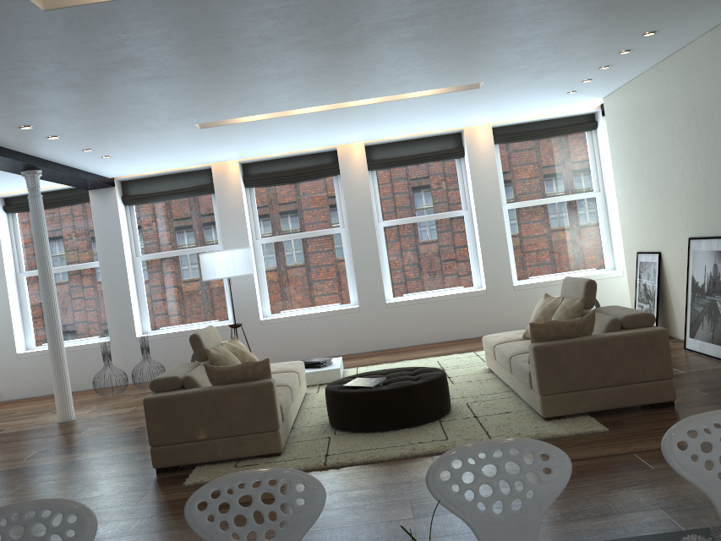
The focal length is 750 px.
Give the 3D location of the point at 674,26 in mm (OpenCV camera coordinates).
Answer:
(2689, -2088, 6468)

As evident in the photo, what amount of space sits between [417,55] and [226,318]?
20.1 ft

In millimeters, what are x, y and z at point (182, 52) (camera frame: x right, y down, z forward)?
(-1237, -1510, 5142)

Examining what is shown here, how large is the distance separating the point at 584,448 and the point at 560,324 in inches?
42.8

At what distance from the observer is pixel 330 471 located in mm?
5148

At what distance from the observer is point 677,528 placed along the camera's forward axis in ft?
11.5

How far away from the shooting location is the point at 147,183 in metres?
11.1

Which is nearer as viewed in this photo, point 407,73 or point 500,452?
point 500,452

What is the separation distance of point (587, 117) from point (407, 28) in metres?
6.45

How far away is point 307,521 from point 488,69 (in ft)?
18.7

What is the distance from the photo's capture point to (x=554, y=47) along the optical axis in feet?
21.6

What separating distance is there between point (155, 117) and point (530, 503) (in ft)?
19.2

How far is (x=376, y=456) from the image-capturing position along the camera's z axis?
527 centimetres

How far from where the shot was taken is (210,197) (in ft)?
36.7

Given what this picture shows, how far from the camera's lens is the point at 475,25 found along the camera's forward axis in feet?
18.2

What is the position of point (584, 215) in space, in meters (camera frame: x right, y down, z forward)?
(3.30, -0.80, 11.14)

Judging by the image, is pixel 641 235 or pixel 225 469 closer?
pixel 225 469

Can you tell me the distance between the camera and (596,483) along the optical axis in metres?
4.23

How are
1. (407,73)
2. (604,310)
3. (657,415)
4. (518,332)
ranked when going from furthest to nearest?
1. (518,332)
2. (407,73)
3. (604,310)
4. (657,415)

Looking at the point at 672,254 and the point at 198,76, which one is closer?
the point at 198,76

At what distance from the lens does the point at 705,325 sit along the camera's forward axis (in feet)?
24.2

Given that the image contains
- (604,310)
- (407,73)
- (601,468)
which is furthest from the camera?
(407,73)

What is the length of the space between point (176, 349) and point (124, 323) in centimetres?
85
